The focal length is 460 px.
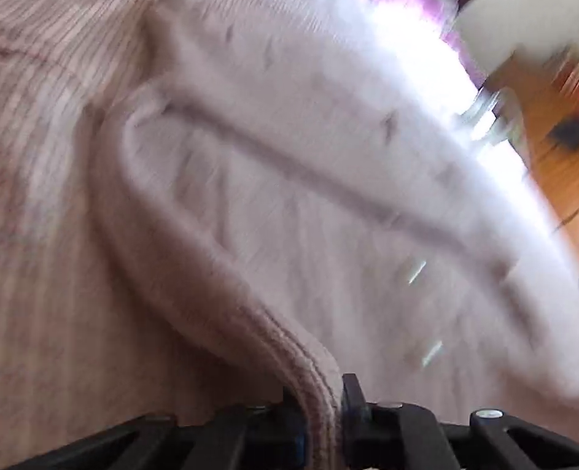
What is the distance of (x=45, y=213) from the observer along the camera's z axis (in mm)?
180

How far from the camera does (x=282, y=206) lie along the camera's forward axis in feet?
0.99

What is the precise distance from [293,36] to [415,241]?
13.63 inches

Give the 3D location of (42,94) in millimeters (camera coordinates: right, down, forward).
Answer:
(-131, -77, 211)

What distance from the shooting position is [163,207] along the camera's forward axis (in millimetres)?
188

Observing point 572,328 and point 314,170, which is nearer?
point 314,170

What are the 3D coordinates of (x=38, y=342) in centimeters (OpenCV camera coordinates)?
(-9.1, 3.7, 14.5)

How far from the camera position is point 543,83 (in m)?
2.23

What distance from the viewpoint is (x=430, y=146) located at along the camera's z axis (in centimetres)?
64.6

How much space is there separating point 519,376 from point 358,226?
0.22m

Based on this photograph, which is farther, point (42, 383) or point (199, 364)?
point (199, 364)

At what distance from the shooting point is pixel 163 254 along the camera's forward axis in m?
0.18

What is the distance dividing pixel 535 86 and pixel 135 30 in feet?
8.42

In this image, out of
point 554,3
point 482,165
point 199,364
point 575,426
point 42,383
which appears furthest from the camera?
point 554,3

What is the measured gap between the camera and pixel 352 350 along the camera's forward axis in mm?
263

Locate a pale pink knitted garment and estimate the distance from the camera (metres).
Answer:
[287, 215], 0.301 metres

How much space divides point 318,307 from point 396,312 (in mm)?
75

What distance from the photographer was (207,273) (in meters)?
0.16
